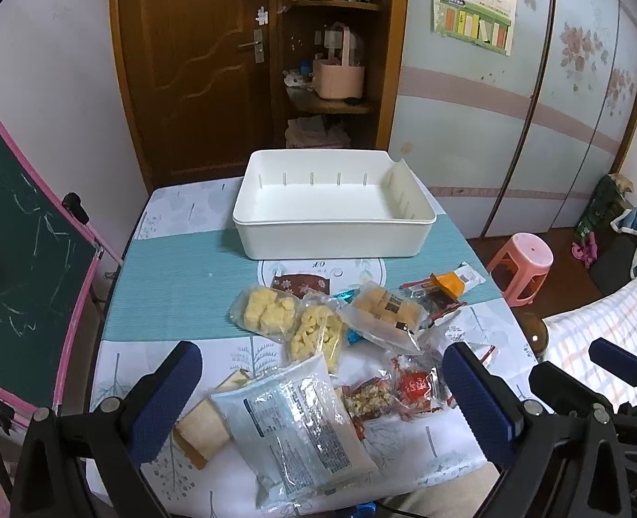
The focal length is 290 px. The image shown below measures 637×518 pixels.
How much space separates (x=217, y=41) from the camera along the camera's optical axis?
109.7 centimetres

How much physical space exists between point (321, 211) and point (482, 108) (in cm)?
96.2

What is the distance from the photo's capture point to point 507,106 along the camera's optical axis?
94.4 centimetres

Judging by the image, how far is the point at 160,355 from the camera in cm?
33.8

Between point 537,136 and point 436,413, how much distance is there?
59.02 inches

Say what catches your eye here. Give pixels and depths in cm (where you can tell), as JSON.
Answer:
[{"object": "worktop", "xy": [152, 306], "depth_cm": 39.3}, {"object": "orange-and-white packet", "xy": [453, 280], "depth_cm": 39.0}, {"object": "large clear packet", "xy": [295, 433]}, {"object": "teal runner", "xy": [171, 273], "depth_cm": 44.1}]

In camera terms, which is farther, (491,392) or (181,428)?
(181,428)

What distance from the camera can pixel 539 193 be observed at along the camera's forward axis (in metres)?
1.362

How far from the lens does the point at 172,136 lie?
1.431m

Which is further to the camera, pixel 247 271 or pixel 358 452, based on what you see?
pixel 247 271

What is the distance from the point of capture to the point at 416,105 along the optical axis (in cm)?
93.1

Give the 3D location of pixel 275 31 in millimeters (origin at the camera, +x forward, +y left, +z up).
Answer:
(1108, 218, 1150)

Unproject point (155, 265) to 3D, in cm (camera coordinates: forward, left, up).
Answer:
(45.3, 28.9, -1.0)

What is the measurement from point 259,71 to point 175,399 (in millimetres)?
1607

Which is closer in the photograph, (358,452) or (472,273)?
(358,452)

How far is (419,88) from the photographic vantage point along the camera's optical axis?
0.883 meters

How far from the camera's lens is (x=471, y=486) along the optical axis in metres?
0.227

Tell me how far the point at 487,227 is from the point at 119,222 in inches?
81.82
